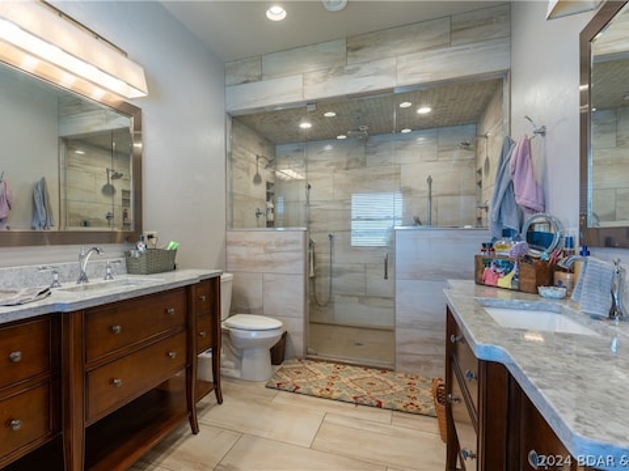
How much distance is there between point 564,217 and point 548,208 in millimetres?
201

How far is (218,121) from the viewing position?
117 inches

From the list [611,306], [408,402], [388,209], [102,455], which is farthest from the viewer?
[388,209]

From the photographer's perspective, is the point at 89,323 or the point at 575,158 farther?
the point at 575,158

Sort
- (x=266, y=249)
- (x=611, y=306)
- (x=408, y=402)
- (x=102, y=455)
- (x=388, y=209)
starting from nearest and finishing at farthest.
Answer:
(x=611, y=306) < (x=102, y=455) < (x=408, y=402) < (x=266, y=249) < (x=388, y=209)

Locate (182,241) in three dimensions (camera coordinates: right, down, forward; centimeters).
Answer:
(-107, 5, 245)

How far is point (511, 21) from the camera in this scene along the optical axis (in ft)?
7.99

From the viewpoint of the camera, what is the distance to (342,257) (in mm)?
3981

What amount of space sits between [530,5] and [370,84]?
1.10 meters

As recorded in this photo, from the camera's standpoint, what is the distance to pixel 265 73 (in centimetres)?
301

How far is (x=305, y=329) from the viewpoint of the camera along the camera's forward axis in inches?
116

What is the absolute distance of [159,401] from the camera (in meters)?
1.84

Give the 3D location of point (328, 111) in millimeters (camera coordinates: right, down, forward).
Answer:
(116, -1242, 3180)

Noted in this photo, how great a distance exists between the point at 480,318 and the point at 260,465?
1.29m

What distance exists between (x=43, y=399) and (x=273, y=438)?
1.18 metres

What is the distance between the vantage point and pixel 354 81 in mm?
2789

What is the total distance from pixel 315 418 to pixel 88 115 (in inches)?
90.8

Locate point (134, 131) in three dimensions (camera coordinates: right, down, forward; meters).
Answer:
(-1.21, -0.70, 1.99)

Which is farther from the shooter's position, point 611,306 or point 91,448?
point 91,448

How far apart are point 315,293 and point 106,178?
2.49 metres

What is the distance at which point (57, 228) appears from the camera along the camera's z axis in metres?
1.54

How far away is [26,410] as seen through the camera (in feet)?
3.20

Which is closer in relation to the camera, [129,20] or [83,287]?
[83,287]
